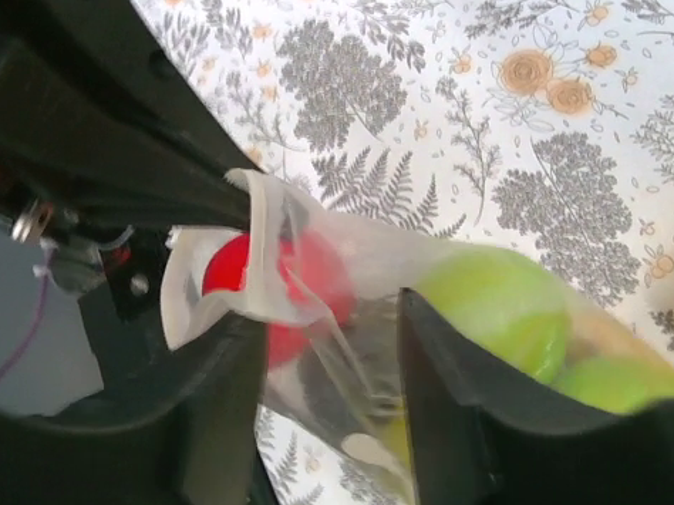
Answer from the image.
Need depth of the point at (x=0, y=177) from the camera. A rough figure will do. Roughly 150 millimetres.
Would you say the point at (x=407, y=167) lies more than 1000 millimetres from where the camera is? No.
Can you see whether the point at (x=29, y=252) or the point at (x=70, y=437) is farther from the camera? That's the point at (x=29, y=252).
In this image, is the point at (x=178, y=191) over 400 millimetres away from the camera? No.
